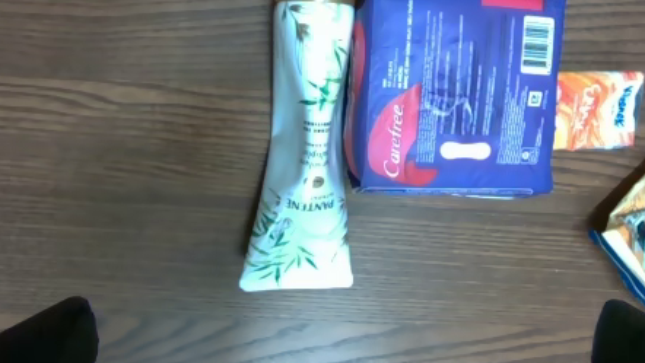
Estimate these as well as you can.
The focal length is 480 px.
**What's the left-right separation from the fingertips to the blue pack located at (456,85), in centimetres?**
Best guess: 6.7 centimetres to the right.

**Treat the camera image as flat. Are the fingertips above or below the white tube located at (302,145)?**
The fingertips appear below the white tube located at (302,145) in the camera image.

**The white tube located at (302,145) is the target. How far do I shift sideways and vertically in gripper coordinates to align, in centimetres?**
It's 2.1 centimetres to the left and 4.4 centimetres down in the gripper's frame.

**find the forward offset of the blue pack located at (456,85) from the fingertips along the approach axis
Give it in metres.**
It's 0.188 metres.

